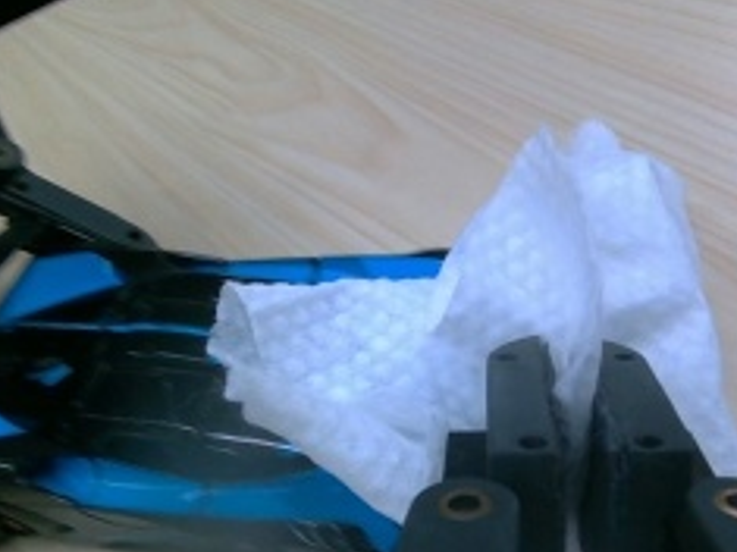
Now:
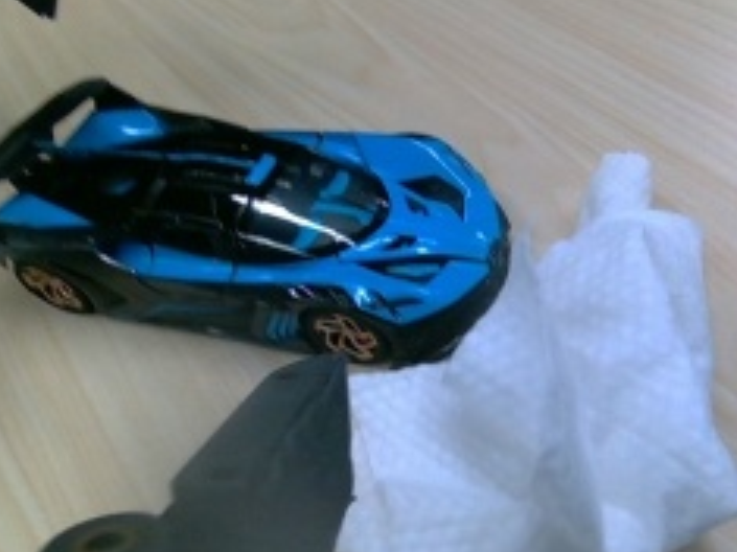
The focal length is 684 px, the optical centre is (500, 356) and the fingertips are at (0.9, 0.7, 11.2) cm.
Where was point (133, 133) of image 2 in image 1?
[77, 287]
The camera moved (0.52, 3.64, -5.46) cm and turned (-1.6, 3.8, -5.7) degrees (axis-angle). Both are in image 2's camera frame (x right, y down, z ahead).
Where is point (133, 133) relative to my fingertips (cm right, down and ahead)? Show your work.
Match in image 1: (77, 287)
Lens distortion: small
Corrected for the turn = (77, 287) rotated by (1.6, -3.8, 5.7) degrees = (20, 218)
Disparity in x = 20 - 133 = -113 px
Pixels from centre = 20 - 500 = -480 px
Depth = (focal length · move right - pixels from centre · move ahead) / disparity = (684 · 0.52 - (-480) · (-5.46)) / (-113) = (355.68 - 2620.8) / (-113) = -2265.12 / (-113) = 20.0 cm
Right of the camera = (x - centre x) · depth / focal length = (133 - 500) · 20.0 / 684 = -10.7 cm
Down from the camera = (y - centre y) · depth / focal length = (133 - 356) · 20.0 / 684 = -6.5 cm
From the fingertips = (right, down, depth) - fingertips = (-10.7, -6.5, 20.0) - (0.9, 0.7, 11.2) = (-11.6, -7.2, 8.8) cm
Between the fingers? no
